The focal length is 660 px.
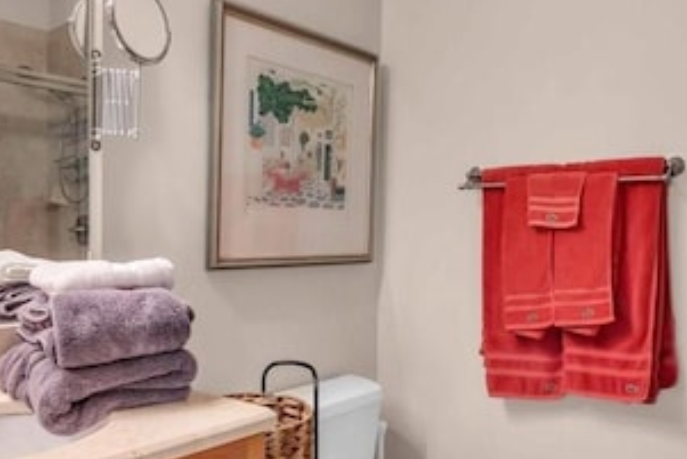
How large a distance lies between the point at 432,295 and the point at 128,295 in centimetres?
131

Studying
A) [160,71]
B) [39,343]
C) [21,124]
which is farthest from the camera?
[160,71]

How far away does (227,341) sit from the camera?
73.0 inches

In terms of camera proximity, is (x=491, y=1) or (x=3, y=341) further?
(x=491, y=1)

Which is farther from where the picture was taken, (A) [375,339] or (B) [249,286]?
(A) [375,339]

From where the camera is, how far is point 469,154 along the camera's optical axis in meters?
2.19

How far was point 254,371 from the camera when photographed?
1.94 metres

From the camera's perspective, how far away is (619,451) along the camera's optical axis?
6.29 ft

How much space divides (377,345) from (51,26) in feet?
4.92

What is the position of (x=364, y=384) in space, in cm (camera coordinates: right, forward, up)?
(6, 213, -50)

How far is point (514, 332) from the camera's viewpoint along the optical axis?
78.9 inches

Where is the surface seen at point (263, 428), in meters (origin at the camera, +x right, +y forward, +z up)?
(-0.14, 1.13, -0.34)

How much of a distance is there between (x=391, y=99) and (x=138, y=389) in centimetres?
153

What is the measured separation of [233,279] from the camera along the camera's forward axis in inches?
74.2

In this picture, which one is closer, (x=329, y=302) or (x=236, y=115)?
(x=236, y=115)

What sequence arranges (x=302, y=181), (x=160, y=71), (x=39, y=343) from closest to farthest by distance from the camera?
(x=39, y=343), (x=160, y=71), (x=302, y=181)

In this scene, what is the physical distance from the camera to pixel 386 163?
2392 millimetres

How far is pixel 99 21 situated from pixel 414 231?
1242 millimetres

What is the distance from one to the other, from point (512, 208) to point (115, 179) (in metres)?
1.16

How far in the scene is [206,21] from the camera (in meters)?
1.79

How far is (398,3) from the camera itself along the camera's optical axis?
236cm

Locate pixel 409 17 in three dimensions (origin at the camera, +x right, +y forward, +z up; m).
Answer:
(0.23, 2.33, 0.75)

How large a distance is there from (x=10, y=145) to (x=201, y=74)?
559 mm
